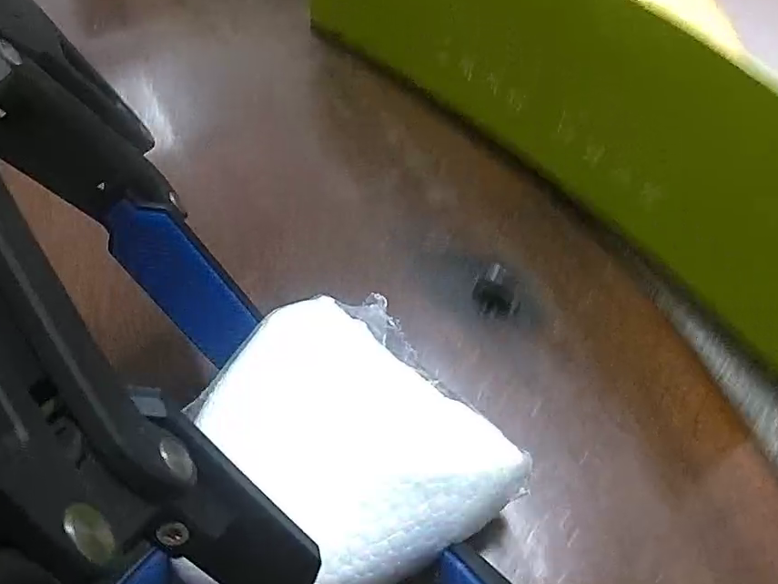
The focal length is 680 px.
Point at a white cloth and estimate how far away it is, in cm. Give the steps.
Pixel: (386, 469)
Endpoints: (202, 398), (419, 569)
Apparent size = √((419 - 202)² + (569 - 398)²) = 276 px
Physical size ≈ 6.1 cm
Depth = focal length × physical size / apparent size = 680 × 6.1 / 276 = 15.0 cm
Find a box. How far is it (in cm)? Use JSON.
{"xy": [720, 87], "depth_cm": 15.9}
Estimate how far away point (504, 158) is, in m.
0.258
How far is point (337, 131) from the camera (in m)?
0.272
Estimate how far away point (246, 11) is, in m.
0.330
